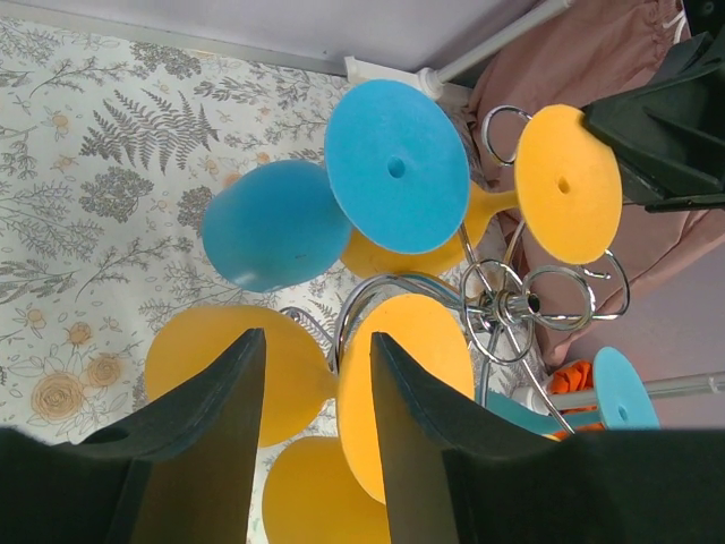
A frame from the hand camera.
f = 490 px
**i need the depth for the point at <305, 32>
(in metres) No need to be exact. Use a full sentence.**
The distance between the lens and the point at <305, 32> is 0.66 m.

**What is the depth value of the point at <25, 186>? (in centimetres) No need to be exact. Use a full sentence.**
Measured from the camera, the point at <25, 186> is 42 cm away.

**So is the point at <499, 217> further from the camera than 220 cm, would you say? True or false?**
False.

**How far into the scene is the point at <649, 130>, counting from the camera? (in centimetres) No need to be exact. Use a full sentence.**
The point at <649, 130> is at a depth of 26 cm.

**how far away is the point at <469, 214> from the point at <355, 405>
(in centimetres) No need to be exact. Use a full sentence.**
The Euclidean distance from the point at <355, 405> to the point at <469, 214> measures 16 cm.

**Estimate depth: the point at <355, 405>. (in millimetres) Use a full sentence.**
Seen from the camera, the point at <355, 405> lies at a depth of 157 mm.

